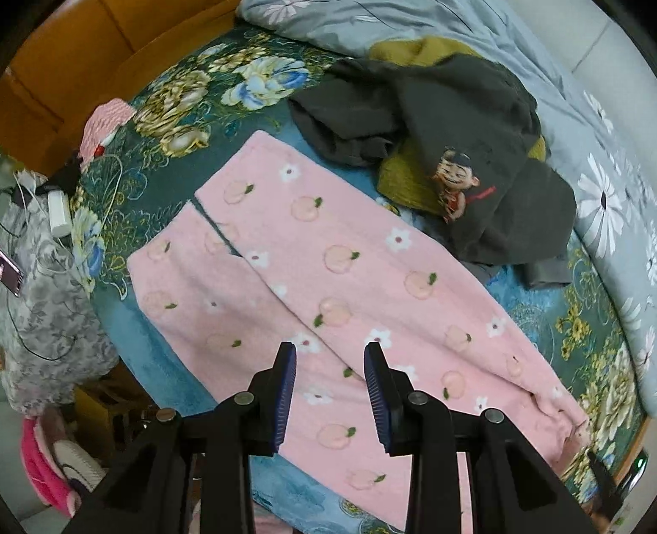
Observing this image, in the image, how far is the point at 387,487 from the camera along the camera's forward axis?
27.3 centimetres

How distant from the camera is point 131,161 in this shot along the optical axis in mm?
407

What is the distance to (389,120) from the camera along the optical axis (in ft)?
1.022

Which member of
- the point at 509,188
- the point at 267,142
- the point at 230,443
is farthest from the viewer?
the point at 267,142

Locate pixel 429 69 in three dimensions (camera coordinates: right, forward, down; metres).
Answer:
(0.137, 0.261, -0.270)

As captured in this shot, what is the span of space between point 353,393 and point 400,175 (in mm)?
300

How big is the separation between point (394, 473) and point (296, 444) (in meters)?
0.151

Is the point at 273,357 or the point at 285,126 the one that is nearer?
the point at 273,357

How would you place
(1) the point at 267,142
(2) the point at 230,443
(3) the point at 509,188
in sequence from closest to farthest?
(2) the point at 230,443 < (3) the point at 509,188 < (1) the point at 267,142

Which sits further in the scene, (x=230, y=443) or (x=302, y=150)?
(x=302, y=150)

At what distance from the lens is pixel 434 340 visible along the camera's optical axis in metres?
0.317

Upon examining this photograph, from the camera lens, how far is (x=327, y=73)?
41.4cm

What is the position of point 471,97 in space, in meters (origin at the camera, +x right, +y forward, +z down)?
(0.197, 0.267, -0.239)

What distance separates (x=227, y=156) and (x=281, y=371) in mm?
417

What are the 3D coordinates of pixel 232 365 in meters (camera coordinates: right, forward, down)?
(-0.128, 0.315, 0.130)

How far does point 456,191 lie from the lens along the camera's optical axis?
0.289 meters

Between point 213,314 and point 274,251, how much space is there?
120 millimetres

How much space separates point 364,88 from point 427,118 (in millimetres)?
146

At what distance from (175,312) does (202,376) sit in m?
0.099

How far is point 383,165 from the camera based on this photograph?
35.4 cm

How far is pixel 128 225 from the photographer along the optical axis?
1.223 feet

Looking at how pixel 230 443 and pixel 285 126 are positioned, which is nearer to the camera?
pixel 230 443

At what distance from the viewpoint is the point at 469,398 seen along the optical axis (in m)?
0.299
